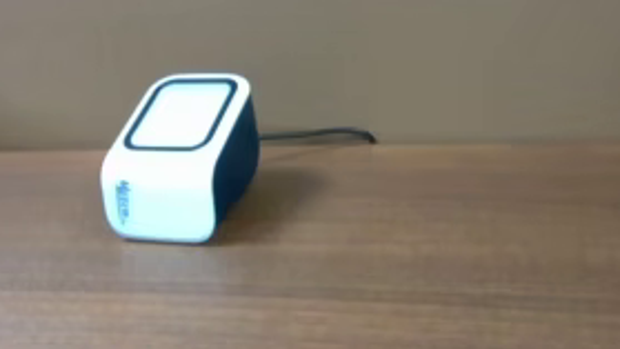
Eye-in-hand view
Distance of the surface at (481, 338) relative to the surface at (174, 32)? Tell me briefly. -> Around 40.0 centimeters.
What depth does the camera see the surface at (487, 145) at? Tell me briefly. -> Roughly 61.7 centimeters.
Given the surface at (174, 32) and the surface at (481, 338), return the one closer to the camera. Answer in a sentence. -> The closer one is the surface at (481, 338).
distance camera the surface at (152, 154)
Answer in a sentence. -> It's 52.6 centimeters away.
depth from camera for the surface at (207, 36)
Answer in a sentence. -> I'd say 64.5 centimeters.
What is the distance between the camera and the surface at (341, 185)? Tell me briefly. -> Roughly 58.6 centimeters from the viewpoint.
